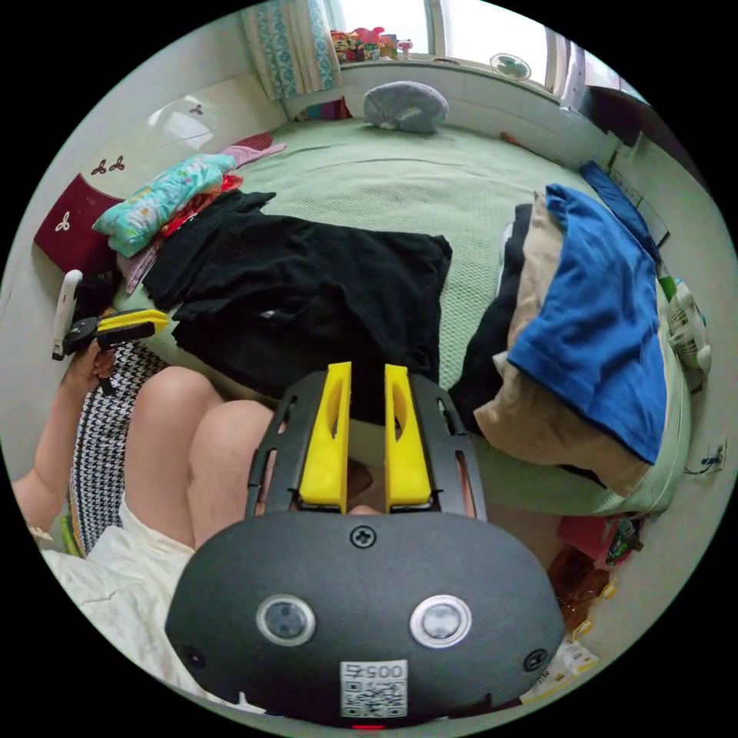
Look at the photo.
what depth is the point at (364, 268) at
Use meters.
0.300
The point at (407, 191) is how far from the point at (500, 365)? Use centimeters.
43.4
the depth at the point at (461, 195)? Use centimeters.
35.6
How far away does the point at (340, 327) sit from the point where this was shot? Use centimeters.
27.5
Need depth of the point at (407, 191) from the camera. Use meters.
0.368
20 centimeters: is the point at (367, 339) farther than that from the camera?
yes
